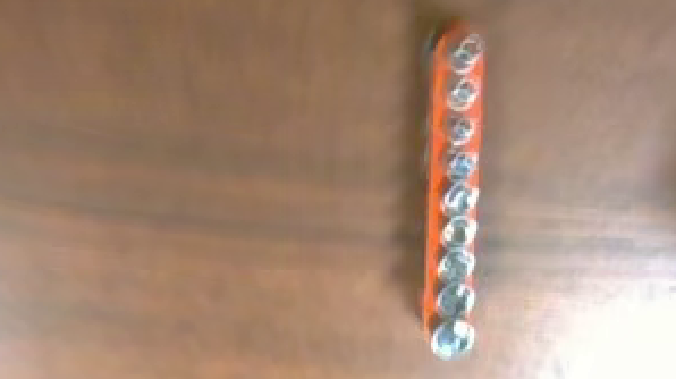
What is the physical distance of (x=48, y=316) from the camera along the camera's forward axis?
284mm

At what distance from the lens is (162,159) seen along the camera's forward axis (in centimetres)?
27.0

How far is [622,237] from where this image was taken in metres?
0.299

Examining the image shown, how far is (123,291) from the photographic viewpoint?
0.284 metres

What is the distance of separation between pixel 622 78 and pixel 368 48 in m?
0.094

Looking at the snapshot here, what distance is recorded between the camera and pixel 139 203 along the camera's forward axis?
27.4 centimetres

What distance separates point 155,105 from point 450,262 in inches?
4.78

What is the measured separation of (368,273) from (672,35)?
0.139m

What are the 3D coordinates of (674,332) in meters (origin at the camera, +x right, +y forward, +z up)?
(0.139, 0.314, -0.060)

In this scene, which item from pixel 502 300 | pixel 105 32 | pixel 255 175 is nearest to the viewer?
pixel 105 32

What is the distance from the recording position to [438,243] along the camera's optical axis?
0.906ft

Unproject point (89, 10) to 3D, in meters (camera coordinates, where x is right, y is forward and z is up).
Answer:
(-0.086, 0.252, 0.062)

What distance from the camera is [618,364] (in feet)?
1.038

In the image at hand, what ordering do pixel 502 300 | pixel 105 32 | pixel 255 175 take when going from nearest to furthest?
pixel 105 32, pixel 255 175, pixel 502 300

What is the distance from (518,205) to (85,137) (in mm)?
165

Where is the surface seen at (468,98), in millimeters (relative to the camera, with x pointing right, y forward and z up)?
(44, 259, 30)

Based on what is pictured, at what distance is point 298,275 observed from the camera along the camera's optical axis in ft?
0.950

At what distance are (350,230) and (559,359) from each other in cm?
10.7

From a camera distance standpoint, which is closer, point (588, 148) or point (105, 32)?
point (105, 32)

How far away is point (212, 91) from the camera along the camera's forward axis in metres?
0.265

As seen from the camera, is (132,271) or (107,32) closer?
(107,32)

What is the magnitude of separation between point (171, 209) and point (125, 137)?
0.105 ft

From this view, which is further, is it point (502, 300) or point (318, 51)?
point (502, 300)
